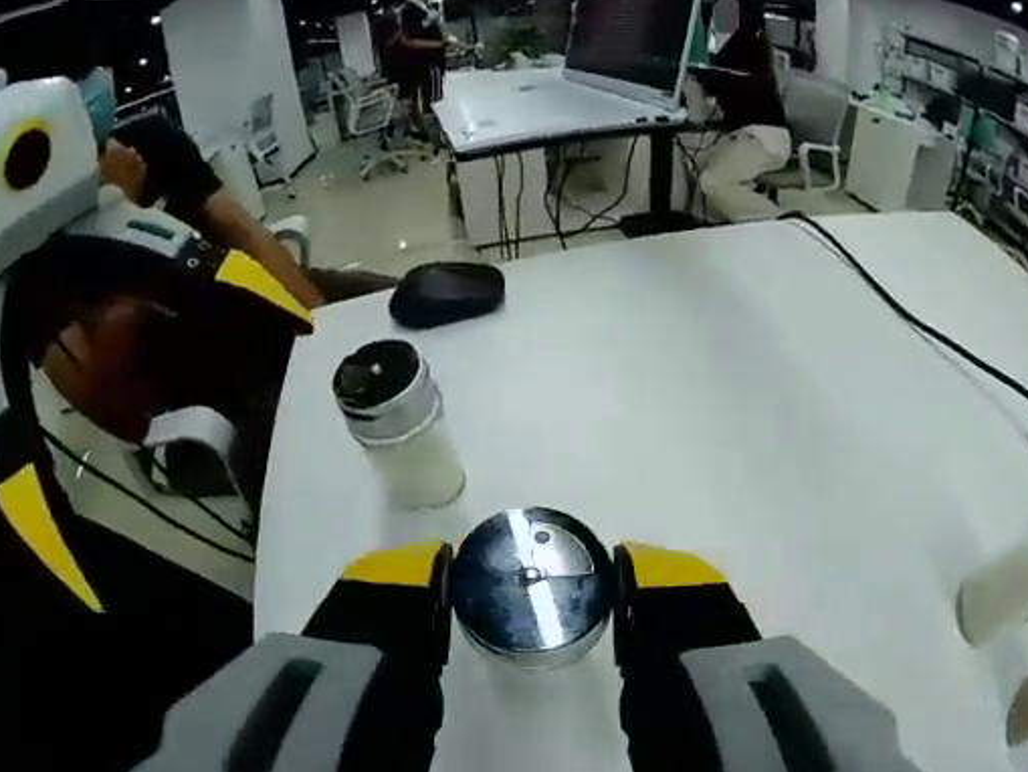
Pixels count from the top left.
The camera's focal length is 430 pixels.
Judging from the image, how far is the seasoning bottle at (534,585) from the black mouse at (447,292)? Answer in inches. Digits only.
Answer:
11.0
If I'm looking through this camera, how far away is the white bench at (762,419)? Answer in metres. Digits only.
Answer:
0.248
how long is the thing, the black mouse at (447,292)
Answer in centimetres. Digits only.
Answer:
9.5
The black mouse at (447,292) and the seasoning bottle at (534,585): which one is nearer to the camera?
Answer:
seasoning bottle
